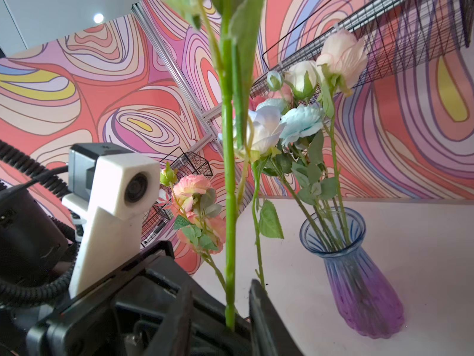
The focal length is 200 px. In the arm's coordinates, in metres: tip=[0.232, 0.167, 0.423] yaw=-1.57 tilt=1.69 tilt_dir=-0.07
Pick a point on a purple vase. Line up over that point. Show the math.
Purple vase: pixel (369, 306)
Going straight down, the gripper lands at: (243, 329)
Error right in the picture ≈ 0.107 m
Error up in the picture ≈ 0.176 m
Picture right, in the arm's axes = (cos(yaw), sin(yaw)) = (cos(-1.57), sin(-1.57)) = (0.001, -1.000)
Picture up, in the arm's axes = (-sin(yaw), cos(yaw)) = (1.000, 0.001)
Move = error right × picture right + error up × picture up = 0.107 × (0.001, -1.000) + 0.176 × (1.000, 0.001) = (0.176, -0.107) m
Goal = tip + move = (0.232, 0.167) + (0.176, -0.107) = (0.408, 0.060) m
Length of the move = √(0.176² + (-0.107)²) = 0.206 m
Lined up before the move (within 0.02 m)? 0.206 ≥ 0.02, so no
